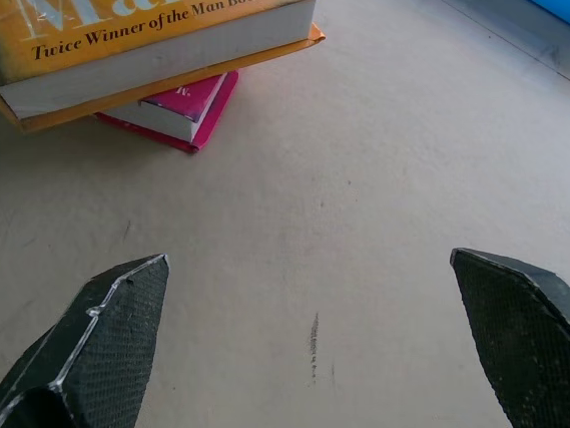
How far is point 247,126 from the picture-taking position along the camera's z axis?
0.736ft

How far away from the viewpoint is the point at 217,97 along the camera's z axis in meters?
0.221

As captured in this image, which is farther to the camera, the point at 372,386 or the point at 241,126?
the point at 241,126

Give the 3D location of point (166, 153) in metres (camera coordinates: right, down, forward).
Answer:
(-0.062, -0.032, 0.206)

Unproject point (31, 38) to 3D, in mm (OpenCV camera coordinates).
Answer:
(-104, -72, 158)

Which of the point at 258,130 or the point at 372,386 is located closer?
the point at 372,386

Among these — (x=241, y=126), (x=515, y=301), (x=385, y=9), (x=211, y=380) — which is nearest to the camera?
(x=515, y=301)

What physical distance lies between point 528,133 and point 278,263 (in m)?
0.201

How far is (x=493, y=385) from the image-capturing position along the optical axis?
8.4cm

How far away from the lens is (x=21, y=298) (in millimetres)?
158

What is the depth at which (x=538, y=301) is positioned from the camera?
7.0cm

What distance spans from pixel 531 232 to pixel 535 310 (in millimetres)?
188

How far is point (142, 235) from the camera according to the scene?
0.598 ft

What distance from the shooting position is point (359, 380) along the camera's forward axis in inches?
6.66

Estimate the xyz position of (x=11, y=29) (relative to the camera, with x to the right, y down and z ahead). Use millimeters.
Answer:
(-112, -76, 158)

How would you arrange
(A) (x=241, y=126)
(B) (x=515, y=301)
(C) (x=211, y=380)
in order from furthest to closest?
(A) (x=241, y=126) → (C) (x=211, y=380) → (B) (x=515, y=301)

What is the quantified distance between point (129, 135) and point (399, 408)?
184 millimetres

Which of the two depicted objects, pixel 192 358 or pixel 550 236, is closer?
pixel 192 358

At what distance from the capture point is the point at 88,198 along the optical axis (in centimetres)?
18.4

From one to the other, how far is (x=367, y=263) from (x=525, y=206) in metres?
0.114

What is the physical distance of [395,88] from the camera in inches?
10.38

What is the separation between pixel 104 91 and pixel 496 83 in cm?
26.4
